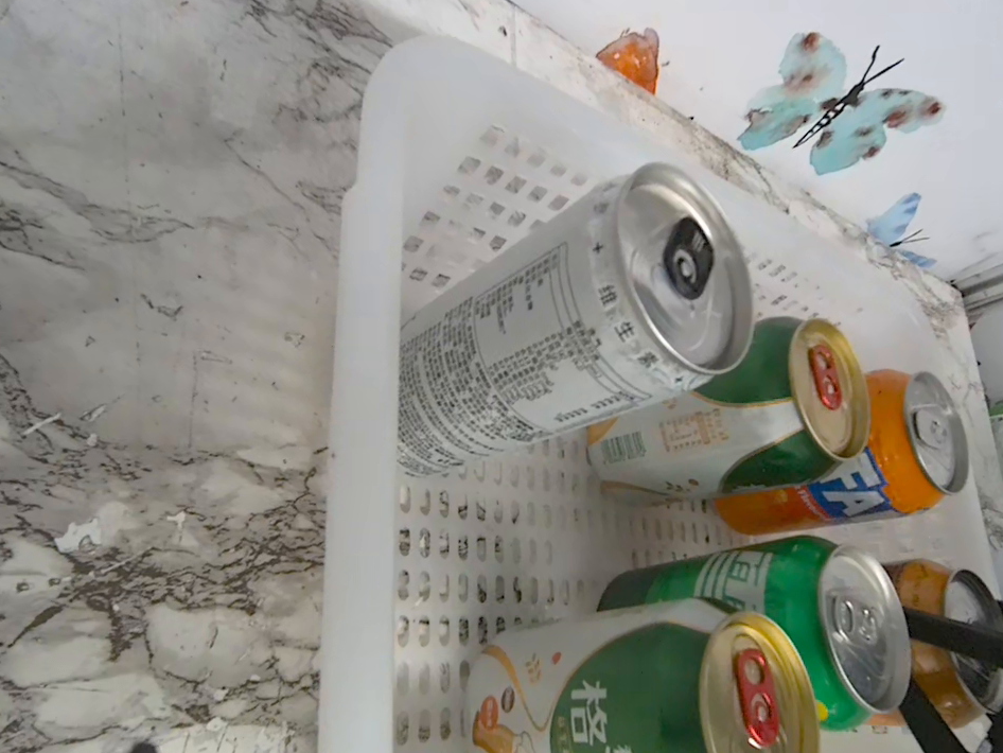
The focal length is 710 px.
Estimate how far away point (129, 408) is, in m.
0.236
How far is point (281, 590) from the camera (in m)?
0.251
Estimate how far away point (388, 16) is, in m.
0.351
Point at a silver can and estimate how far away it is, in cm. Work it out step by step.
Position in the image: (598, 321)
Edges: (521, 240), (597, 420)
Apparent size = √((597 - 521)² + (420 - 240)²) = 195 px
Actual size ≈ 5.1 cm
Depth = focal length × actual size / apparent size = 710 × 5.1 / 195 = 18.6 cm
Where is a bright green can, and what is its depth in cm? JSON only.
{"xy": [810, 582], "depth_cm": 24.5}
